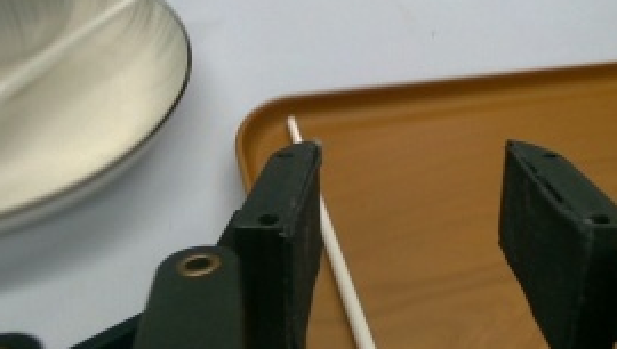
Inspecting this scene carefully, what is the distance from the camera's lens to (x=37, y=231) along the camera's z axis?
7.97 inches

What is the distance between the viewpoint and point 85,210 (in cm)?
21.0

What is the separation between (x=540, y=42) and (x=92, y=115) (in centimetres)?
28.2

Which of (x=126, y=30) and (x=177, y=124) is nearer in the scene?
(x=177, y=124)

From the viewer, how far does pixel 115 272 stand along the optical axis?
193 millimetres

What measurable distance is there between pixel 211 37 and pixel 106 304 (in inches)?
6.63

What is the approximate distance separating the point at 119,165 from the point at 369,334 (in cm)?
10.9

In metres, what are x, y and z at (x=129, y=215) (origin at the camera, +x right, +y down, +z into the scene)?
(-0.072, 0.016, 0.210)

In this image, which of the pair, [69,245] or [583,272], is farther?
[69,245]

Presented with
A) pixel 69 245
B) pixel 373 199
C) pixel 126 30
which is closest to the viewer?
pixel 69 245

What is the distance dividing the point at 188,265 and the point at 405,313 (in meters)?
0.13

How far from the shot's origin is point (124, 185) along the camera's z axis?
0.721 feet

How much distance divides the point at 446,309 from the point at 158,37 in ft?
0.62

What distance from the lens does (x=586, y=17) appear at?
1.168 feet

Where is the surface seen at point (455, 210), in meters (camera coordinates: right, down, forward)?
(0.067, 0.016, 0.219)

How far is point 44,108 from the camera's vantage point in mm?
238

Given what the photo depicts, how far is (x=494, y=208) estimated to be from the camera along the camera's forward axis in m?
0.22

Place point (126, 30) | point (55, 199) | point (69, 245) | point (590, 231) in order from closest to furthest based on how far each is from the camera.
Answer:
point (590, 231) < point (55, 199) < point (69, 245) < point (126, 30)

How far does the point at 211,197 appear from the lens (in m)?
0.22

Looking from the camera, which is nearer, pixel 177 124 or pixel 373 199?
pixel 373 199

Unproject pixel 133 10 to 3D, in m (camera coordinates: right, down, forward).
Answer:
(-0.091, -0.086, 0.266)

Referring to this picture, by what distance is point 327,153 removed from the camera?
236mm

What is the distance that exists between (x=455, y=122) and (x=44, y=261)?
197mm
